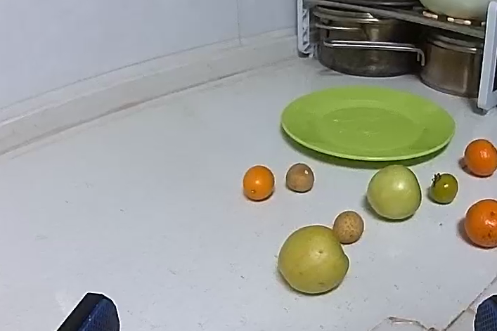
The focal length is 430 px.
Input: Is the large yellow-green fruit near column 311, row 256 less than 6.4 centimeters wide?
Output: yep
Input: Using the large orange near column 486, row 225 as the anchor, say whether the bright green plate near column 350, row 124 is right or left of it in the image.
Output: left
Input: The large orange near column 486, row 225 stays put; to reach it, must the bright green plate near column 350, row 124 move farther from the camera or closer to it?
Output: closer
